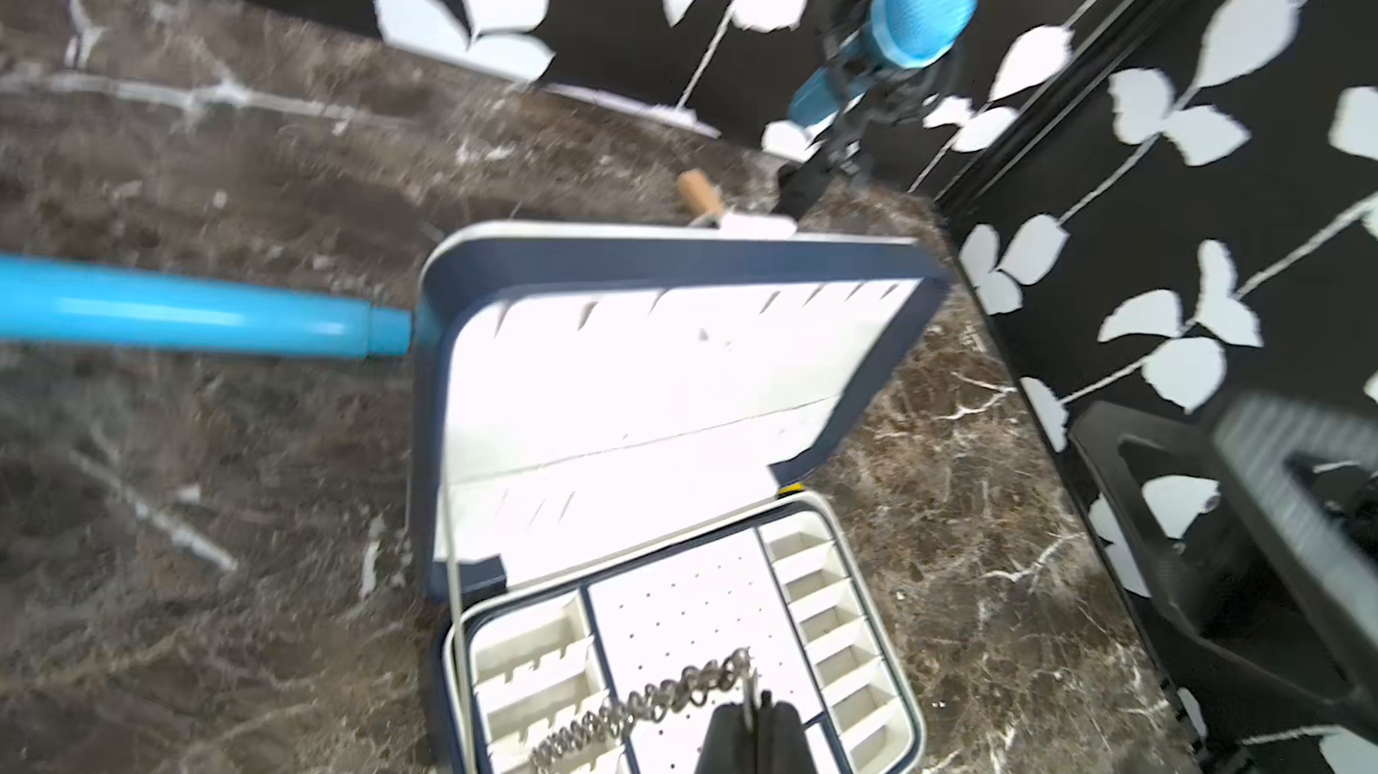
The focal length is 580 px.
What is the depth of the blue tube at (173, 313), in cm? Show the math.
Actual size: about 3.4 cm
Opposite edges: (171, 350), (176, 277)
Size in pixels = sqrt((176 - 171)^2 + (350 - 277)^2) = 73 px
Depth = focal length * actual size / size in pixels = 580 * 3.4 / 73 = 27.0 cm
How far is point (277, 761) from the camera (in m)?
0.250
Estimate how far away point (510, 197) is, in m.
0.453
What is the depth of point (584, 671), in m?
0.262
